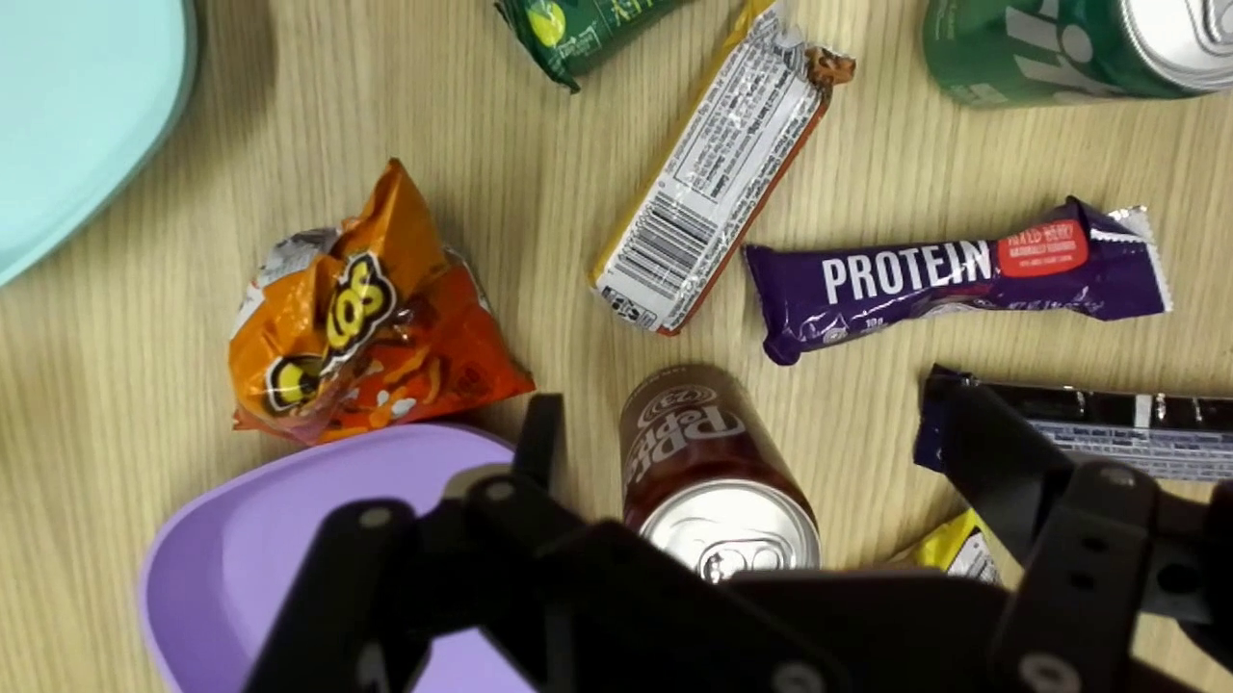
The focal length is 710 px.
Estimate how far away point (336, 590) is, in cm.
9.3
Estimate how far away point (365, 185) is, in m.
0.271
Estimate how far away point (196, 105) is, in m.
0.263
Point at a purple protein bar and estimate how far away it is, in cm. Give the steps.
Position in the image: (950, 278)
Endpoints: (761, 306), (1156, 251)
Size in pixels = sqrt((1156 - 761)**2 + (306 - 251)**2) = 399 px
Real size ~ 14.4 cm
Distance from the camera = focal length * real size / size in pixels = 710 * 14.4 / 399 = 25.6 cm
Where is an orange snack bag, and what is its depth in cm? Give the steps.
Position in the image: (370, 337)
Endpoints: (236, 402), (470, 270)
Size in pixels = sqrt((470 - 236)**2 + (402 - 270)**2) = 269 px
Real size ~ 9.0 cm
Distance from the camera = focal length * real size / size in pixels = 710 * 9.0 / 269 = 23.8 cm
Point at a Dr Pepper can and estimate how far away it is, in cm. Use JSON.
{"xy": [694, 453], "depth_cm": 21.1}
